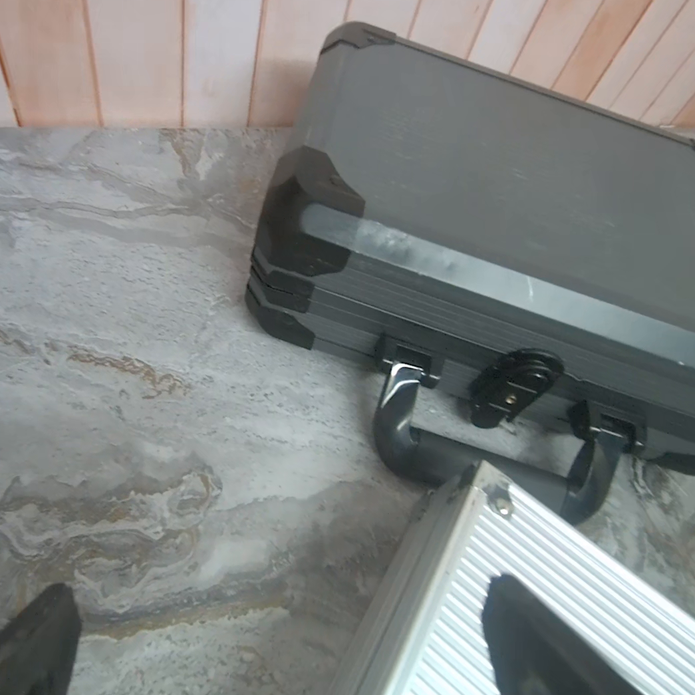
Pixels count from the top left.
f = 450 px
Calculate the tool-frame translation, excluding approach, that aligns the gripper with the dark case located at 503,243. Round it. right 11 centimetres and up 3 centimetres
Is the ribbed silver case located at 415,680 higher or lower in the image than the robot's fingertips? lower
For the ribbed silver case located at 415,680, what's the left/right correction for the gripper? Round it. right 4 centimetres
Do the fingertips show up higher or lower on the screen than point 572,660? higher
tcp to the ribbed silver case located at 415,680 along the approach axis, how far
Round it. 2 centimetres
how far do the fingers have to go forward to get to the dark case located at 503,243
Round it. 15 centimetres
